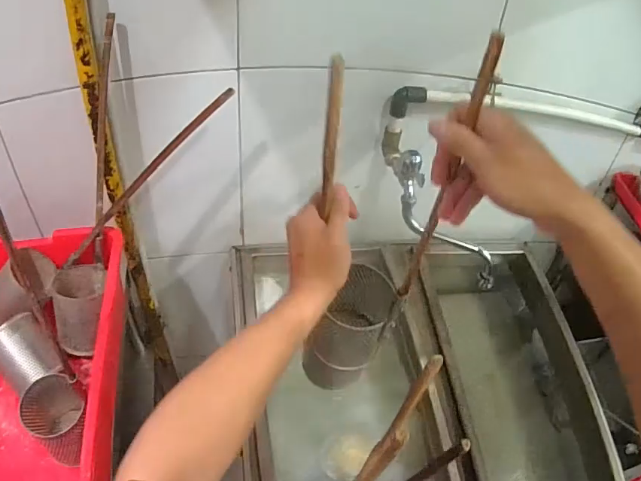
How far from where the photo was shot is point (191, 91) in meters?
0.661

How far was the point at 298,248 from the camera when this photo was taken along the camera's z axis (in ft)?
1.524

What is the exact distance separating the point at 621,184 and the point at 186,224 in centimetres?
94.4

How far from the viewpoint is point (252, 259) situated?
865 millimetres

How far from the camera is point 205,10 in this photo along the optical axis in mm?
576

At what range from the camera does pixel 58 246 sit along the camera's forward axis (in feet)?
2.161

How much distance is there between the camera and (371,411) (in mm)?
715

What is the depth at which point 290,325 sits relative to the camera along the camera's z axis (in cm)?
43.4

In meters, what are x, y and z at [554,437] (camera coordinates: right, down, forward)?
(0.470, 0.366, 0.770)

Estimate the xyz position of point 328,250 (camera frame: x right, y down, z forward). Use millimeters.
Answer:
(7, 10, 457)

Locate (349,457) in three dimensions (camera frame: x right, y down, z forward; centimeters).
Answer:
(4.9, 33.3, 66.1)

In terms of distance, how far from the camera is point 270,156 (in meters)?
0.765

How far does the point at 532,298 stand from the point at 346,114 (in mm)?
617

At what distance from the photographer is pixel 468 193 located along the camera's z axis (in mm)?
376
